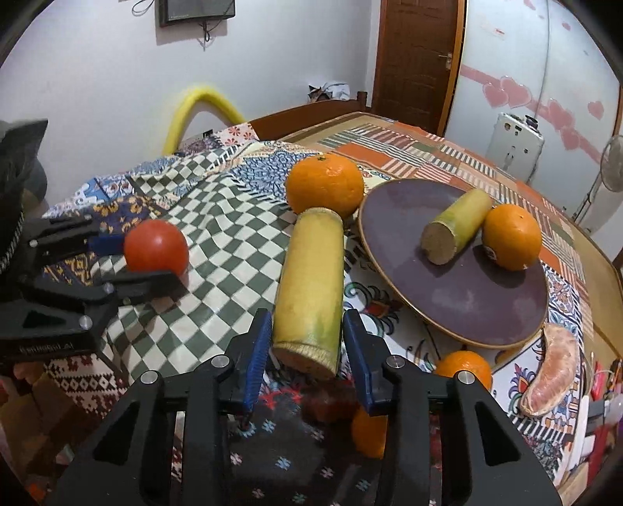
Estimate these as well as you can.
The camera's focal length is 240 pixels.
Q: the depth at the dull purple plate @ 467,296 in m? Answer in a sentence.
A: The dull purple plate @ 467,296 sits 0.149 m from the camera.
Q: Give the depth of the yellow-green cane stub @ 458,229 relative to the camera. [m] Answer in a sentence.
A: Measured from the camera, the yellow-green cane stub @ 458,229 is 0.149 m away.
Q: Next: point 377,71 or the bright orange @ 326,185, which is closer to the camera? Answer in a sentence.
A: Point 377,71 and the bright orange @ 326,185 differ in depth, and the closer of them is the bright orange @ 326,185.
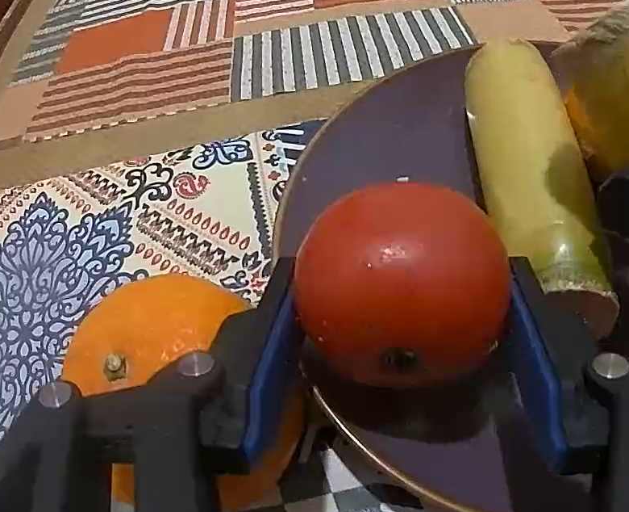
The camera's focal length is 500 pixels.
Q: the depth at the red tomato @ 401,283 in m? Answer in a sentence.
A: The red tomato @ 401,283 sits 0.094 m from the camera.
Q: Give the depth of point 558,123 relative to the camera. [m] Answer in a sentence.
A: Measured from the camera, point 558,123 is 0.141 m away.
Q: Next: the patterned tablecloth @ 2,254 or point 173,300, which is closer to the camera? Answer in a sentence.
A: The patterned tablecloth @ 2,254 and point 173,300 differ in depth, and the closer of them is point 173,300.
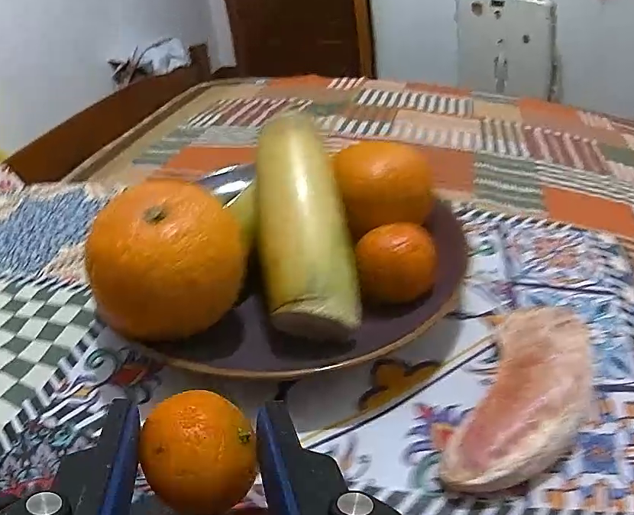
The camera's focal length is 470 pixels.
Q: the depth at the small round orange mandarin @ 198,452 in m? Answer in a sentence.
A: The small round orange mandarin @ 198,452 sits 0.100 m from the camera.
Q: Give the depth of the dark brown shallow plate @ 406,330 relative to the camera. [m] Answer in a sentence.
A: Measured from the camera, the dark brown shallow plate @ 406,330 is 0.180 m away.
Q: Next: point 173,202 or point 375,95, which is closer to the camera? Answer in a sentence.
A: Point 173,202 and point 375,95 differ in depth, and the closer of them is point 173,202.
